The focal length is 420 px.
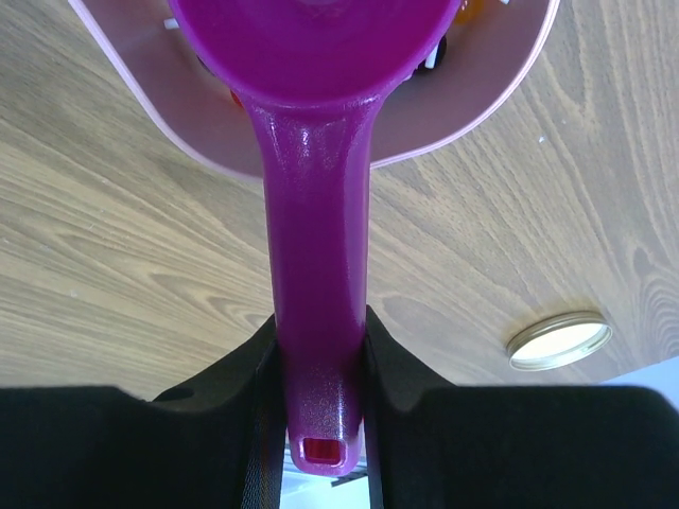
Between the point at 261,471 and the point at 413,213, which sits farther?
the point at 413,213

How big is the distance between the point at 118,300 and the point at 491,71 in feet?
0.709

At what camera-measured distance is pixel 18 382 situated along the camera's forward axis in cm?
28.7

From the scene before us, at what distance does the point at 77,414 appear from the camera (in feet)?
0.110

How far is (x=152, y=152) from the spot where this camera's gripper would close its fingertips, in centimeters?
9.1

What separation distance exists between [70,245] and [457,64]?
0.183 meters

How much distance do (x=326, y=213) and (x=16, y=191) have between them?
0.147 m

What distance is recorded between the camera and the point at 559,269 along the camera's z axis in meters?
0.274

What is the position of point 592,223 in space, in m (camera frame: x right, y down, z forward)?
(0.145, -0.019, 0.239)

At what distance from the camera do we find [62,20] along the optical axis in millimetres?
121

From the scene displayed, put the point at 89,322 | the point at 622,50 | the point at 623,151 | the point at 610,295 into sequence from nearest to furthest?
the point at 622,50 → the point at 623,151 → the point at 89,322 → the point at 610,295

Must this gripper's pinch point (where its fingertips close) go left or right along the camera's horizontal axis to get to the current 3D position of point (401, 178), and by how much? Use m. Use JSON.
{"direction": "right", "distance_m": 0.033}

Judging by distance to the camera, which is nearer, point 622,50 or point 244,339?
point 622,50

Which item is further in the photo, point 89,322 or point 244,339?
point 244,339

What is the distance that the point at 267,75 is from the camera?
0.259 ft

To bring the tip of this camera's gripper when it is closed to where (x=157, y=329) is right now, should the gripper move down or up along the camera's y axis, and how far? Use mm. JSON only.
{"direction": "down", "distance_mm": 26}

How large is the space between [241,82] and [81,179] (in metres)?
0.123

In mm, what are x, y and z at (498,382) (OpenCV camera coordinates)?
(162, 131, 432)

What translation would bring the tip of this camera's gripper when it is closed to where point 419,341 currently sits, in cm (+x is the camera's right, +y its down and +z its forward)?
(6.7, 4.7, 17.9)

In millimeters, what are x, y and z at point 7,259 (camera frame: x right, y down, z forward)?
(-158, 1, 194)

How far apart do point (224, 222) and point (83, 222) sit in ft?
0.199

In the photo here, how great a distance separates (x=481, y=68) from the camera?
12.3 cm

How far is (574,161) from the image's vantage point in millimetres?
198

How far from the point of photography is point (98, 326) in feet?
0.812

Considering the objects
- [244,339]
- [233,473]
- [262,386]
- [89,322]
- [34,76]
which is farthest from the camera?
[244,339]

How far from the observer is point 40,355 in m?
0.265

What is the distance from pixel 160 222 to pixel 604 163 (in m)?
0.213
